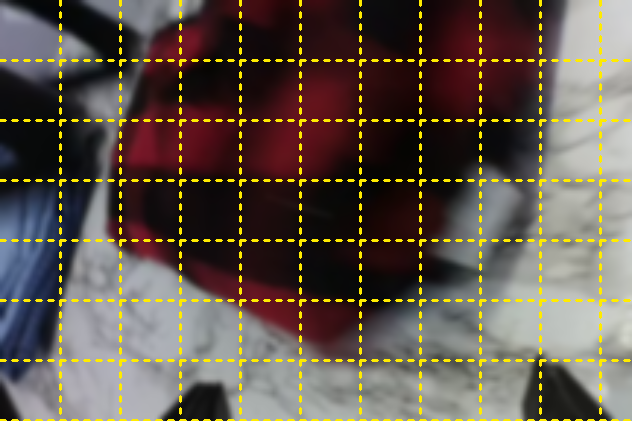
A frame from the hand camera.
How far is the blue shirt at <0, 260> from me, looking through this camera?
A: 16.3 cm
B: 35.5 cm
B
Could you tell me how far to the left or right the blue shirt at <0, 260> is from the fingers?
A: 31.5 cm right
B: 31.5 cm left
B
